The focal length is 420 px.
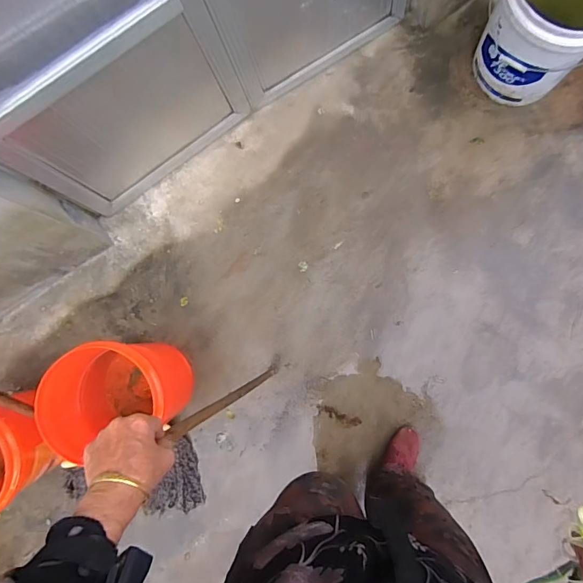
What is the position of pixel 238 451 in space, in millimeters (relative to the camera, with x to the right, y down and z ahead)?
(-153, 484, 1288)

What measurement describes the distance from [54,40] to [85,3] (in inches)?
3.80

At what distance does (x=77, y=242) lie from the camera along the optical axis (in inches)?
49.06

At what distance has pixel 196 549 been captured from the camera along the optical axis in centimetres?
128.0

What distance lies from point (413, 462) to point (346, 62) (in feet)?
4.046

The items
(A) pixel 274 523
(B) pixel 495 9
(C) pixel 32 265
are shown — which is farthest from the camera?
(C) pixel 32 265

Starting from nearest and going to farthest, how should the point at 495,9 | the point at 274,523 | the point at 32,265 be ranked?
the point at 274,523
the point at 495,9
the point at 32,265

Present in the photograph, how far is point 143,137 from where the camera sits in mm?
1199

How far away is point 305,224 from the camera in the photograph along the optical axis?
131.6cm

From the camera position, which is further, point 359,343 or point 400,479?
point 359,343

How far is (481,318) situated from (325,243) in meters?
0.529

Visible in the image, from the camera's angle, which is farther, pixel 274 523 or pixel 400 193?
pixel 400 193

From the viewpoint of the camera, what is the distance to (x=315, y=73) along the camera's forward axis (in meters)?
1.307

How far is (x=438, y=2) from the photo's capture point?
119.3 cm

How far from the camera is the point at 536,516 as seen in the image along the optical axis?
109.3 cm

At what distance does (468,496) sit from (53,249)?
136.3 cm

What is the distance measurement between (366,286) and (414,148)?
0.462m

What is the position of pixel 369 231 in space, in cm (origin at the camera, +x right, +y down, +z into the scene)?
(24.8, -18.7, 128.9)

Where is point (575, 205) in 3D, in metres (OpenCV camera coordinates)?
(0.862, -0.259, 1.193)

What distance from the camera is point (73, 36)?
35.08 inches

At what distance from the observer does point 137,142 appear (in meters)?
1.203

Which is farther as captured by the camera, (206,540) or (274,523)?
(206,540)

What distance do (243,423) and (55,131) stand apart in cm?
90.9
